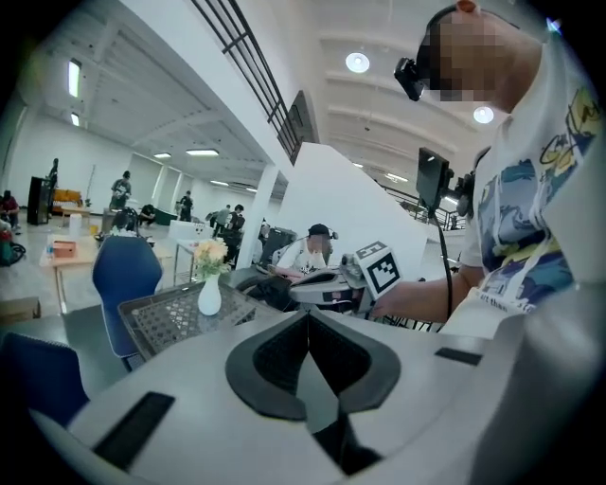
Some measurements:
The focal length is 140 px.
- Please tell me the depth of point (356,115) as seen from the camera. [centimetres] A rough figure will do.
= 415
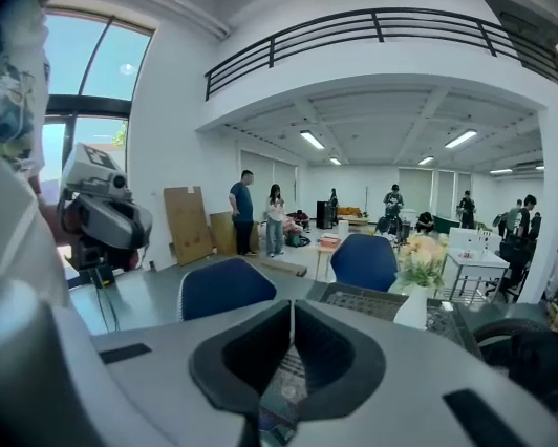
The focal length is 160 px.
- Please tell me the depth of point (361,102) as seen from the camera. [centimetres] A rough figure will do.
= 200
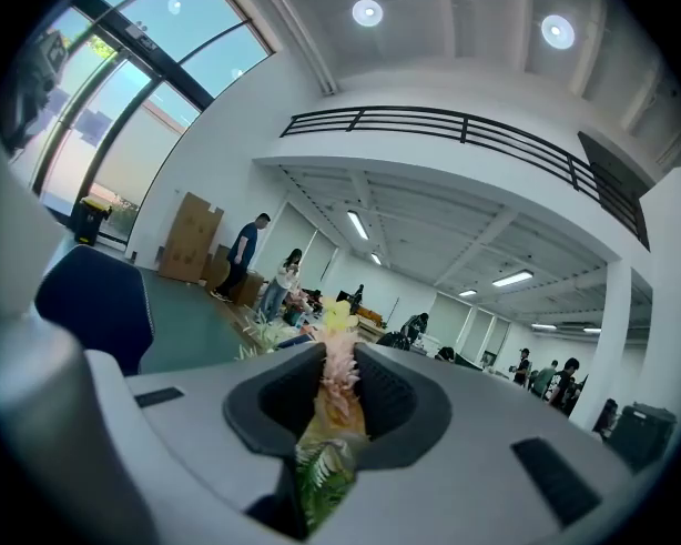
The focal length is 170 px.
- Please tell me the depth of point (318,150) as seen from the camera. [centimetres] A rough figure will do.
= 187
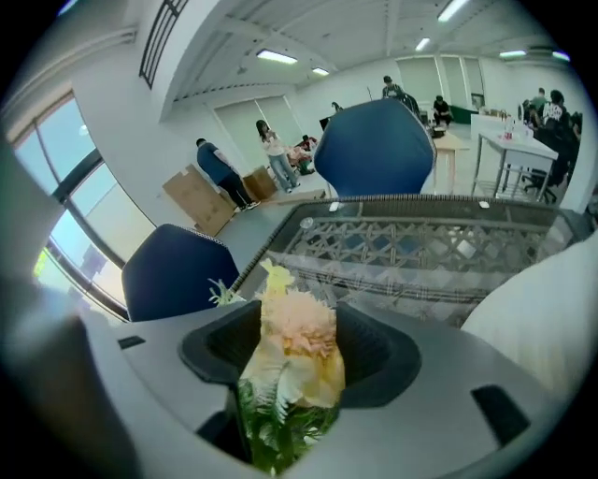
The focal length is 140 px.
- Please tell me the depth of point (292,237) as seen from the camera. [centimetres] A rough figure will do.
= 31
